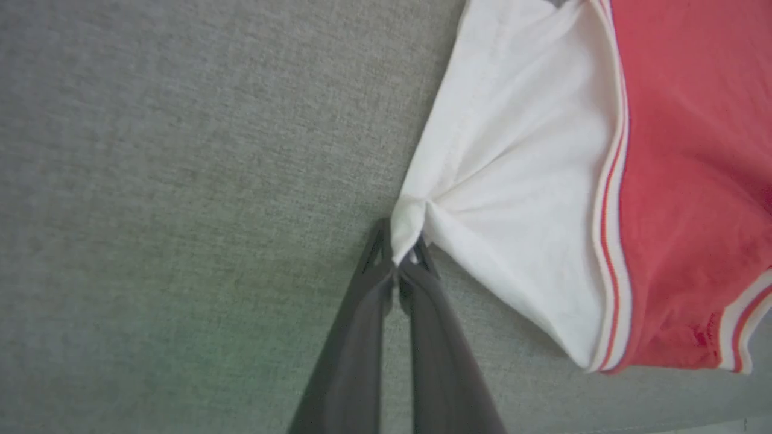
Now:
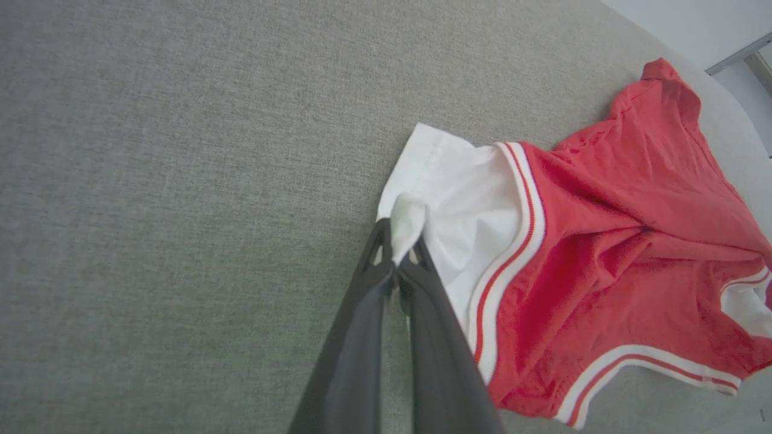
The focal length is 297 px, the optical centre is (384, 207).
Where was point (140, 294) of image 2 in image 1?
[297, 131]
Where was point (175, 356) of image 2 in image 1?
[327, 212]
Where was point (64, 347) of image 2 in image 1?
[207, 174]
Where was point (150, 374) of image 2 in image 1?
[298, 225]
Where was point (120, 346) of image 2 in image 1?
[270, 187]
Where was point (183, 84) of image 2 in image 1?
out of view
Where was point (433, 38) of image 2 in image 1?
out of view
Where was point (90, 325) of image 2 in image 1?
[240, 154]
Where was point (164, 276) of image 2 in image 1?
[325, 117]
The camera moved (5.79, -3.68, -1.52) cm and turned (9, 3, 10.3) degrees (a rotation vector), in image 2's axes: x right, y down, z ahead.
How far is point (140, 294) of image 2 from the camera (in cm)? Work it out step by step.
In image 1: (297, 131)
Lens distortion: small
Without the rotation = (297, 131) rotated by (-9, -3, -10.3) degrees = (274, 196)
Disparity in x = 274 − 140 = 134 px
Pixels from centre = 274 − 384 = -110 px
Depth = (focal length × move right − pixels from centre × move ahead) / disparity = (297 × 5.79 − (-110) × (-1.52)) / 134 = (1719.63 − 167.2) / 134 = 1552.43 / 134 = 11.6 cm
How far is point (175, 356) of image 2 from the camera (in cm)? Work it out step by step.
In image 1: (327, 212)
Lens distortion: small
Without the rotation = (327, 212) rotated by (-9, -3, -10.3) degrees = (316, 271)
Disparity in x = 316 − 175 = 141 px
Pixels from centre = 316 − 384 = -68 px
Depth = (focal length × move right − pixels from centre × move ahead) / disparity = (297 × 5.79 − (-68) × (-1.52)) / 141 = (1719.63 − 103.36) / 141 = 1616.27 / 141 = 11.5 cm
